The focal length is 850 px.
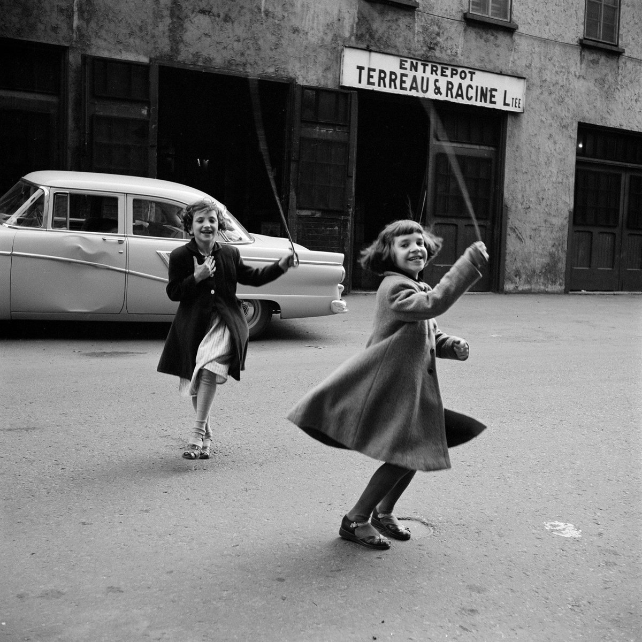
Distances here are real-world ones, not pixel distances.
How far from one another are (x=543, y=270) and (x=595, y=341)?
685 cm

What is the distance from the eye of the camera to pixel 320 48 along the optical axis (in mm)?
13891

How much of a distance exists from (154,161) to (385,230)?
32.0 feet

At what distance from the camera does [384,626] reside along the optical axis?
2.83 m

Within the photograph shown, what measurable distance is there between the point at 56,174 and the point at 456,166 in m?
6.78

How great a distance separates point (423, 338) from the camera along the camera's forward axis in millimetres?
3484

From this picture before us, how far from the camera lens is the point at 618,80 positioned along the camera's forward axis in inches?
680

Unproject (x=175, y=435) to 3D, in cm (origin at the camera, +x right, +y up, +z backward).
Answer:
(-90, -71, -524)

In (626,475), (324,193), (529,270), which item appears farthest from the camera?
(529,270)

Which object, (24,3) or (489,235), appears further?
(489,235)

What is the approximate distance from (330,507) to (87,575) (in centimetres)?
128

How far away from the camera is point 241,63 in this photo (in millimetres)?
13328

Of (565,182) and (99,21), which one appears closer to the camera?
(99,21)

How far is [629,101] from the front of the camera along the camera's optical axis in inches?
687

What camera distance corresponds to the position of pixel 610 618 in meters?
2.95

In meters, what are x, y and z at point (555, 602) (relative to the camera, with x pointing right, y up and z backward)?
(0.84, -1.02, -3.06)

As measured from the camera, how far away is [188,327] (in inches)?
189

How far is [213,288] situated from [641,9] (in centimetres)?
1590

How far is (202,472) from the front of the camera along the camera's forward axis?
452 cm

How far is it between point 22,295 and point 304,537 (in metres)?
5.77

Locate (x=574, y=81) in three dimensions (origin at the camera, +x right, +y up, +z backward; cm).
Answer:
(497, 471, -1666)

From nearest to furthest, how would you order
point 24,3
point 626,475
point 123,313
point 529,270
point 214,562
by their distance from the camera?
point 214,562, point 626,475, point 123,313, point 24,3, point 529,270

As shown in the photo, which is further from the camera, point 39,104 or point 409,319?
point 39,104
